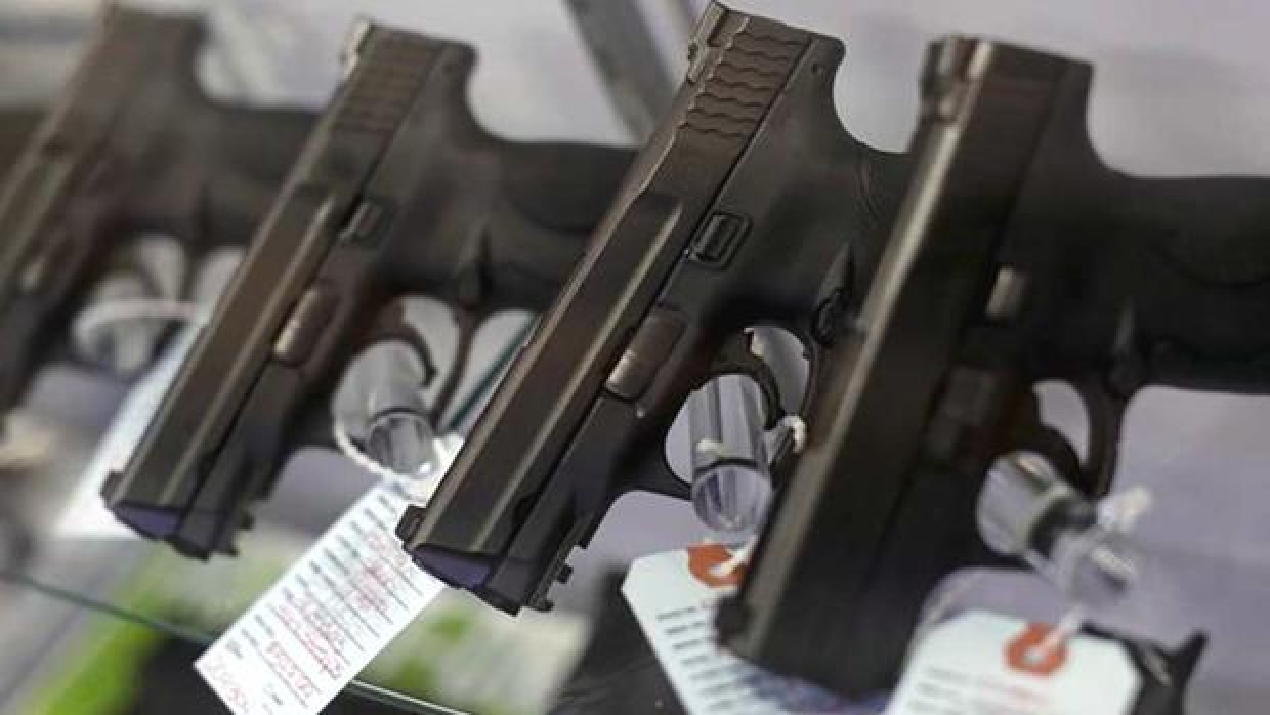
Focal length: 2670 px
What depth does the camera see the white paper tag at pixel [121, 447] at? 92.0 cm.
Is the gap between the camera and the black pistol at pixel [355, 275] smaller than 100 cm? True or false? True.
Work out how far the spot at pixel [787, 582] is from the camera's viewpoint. 67.9 cm.
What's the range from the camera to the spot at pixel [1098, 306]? 71.2 cm.
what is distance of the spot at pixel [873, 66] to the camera 87.2 cm.
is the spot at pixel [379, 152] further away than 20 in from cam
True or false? True.
